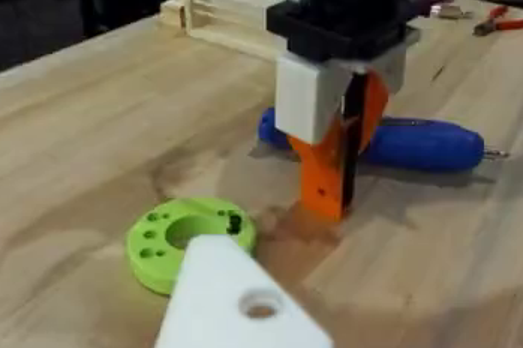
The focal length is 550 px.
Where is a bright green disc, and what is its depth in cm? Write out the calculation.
Pixel: (182, 218)
Edge pixels: (130, 266), (241, 211)
Apparent span = sqrt((241 - 130)^2 + (266 - 211)^2) = 124 px
True span: about 8.7 cm
Distance = focal length * true span / apparent span = 550 * 8.7 / 124 = 38.6 cm
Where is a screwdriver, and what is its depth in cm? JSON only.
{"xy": [421, 146], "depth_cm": 47.7}
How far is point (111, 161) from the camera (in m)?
0.488
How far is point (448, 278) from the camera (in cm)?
39.3
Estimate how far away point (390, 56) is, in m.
0.347
